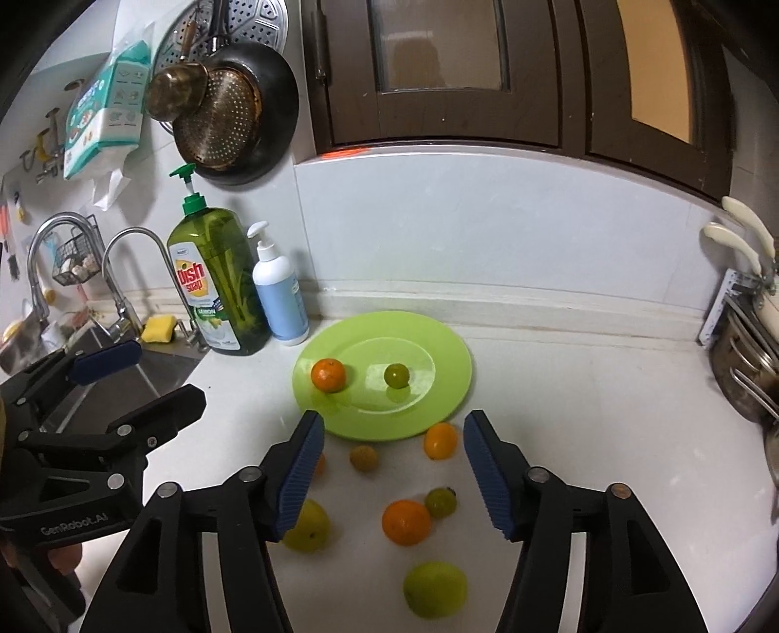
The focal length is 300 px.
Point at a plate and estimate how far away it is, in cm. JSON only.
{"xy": [366, 412], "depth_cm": 32.7}
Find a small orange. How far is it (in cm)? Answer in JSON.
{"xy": [407, 522], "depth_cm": 20.1}
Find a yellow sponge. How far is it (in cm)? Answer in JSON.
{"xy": [158, 330], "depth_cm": 49.6}
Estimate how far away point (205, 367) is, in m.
0.415
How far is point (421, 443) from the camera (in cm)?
29.7
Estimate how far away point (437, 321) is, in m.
0.423
